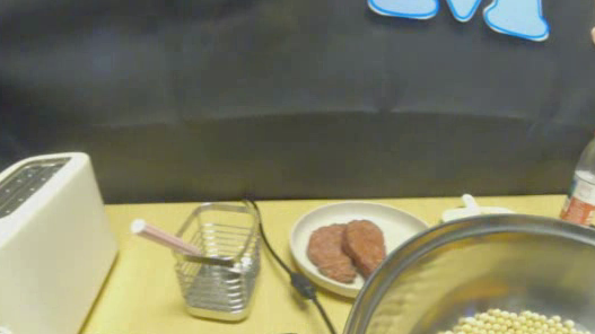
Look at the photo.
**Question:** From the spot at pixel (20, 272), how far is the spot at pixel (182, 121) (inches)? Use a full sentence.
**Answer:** The estimated distance from the spot at pixel (182, 121) to the spot at pixel (20, 272) is 15.1 inches.

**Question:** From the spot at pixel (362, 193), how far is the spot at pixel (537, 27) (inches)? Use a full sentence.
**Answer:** The estimated distance from the spot at pixel (537, 27) to the spot at pixel (362, 193) is 20.9 inches.

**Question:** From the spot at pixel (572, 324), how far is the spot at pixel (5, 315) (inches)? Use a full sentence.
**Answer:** The estimated distance from the spot at pixel (5, 315) to the spot at pixel (572, 324) is 20.4 inches.

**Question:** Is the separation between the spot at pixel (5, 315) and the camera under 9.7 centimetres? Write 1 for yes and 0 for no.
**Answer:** 0

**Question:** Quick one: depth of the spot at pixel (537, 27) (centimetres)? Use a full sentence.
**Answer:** The spot at pixel (537, 27) lies at roughly 54.3 centimetres from the camera.

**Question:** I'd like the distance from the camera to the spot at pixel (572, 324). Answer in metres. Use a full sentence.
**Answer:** The spot at pixel (572, 324) sits 0.193 metres from the camera.

